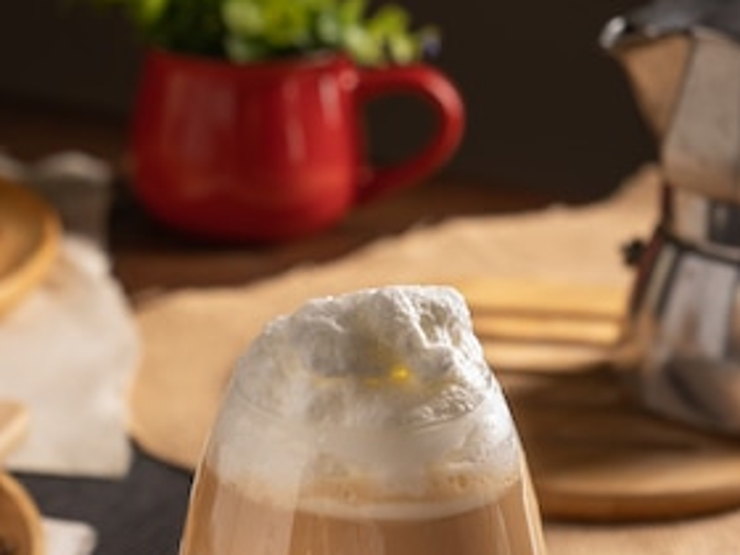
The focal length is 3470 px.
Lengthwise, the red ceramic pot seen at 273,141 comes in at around 0.115 meters.
